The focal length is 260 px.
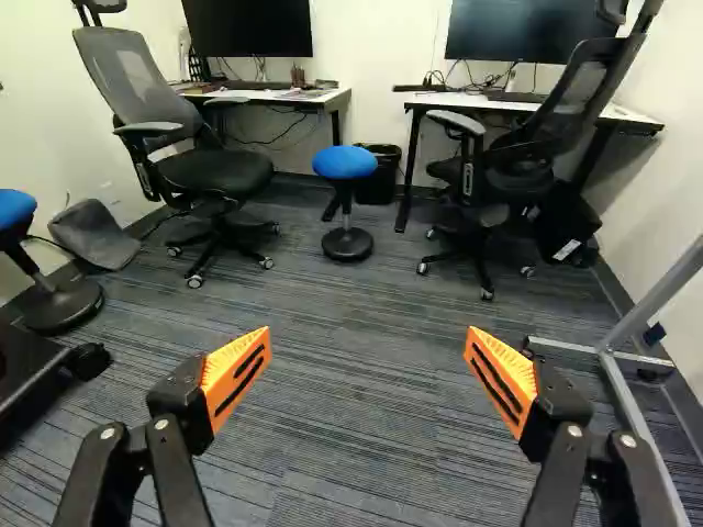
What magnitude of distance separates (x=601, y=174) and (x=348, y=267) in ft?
5.448

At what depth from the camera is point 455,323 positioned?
1248mm

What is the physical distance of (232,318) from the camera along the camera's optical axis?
1.252 metres

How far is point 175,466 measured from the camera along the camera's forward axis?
88 millimetres

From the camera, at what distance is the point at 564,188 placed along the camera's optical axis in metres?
1.735

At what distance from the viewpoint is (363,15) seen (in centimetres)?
163.1

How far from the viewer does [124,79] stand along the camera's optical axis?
3.408ft

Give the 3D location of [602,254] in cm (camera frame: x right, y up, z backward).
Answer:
(137.9, 11.7, -147.1)

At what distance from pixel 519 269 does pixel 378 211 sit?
41.74 inches

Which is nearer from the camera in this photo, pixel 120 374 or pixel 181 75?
pixel 120 374

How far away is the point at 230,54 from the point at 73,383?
199.1 centimetres

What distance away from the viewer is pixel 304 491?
0.773 metres

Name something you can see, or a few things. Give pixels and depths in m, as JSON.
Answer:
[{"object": "blue stool", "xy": [345, 163], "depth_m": 1.219}]

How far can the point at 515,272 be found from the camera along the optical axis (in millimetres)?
1525

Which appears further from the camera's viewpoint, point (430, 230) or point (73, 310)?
point (430, 230)

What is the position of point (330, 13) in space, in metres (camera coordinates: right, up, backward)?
(-0.199, 1.678, -1.653)

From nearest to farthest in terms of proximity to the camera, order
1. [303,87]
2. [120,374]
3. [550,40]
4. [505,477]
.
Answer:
[505,477] → [120,374] → [550,40] → [303,87]

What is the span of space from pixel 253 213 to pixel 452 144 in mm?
1582
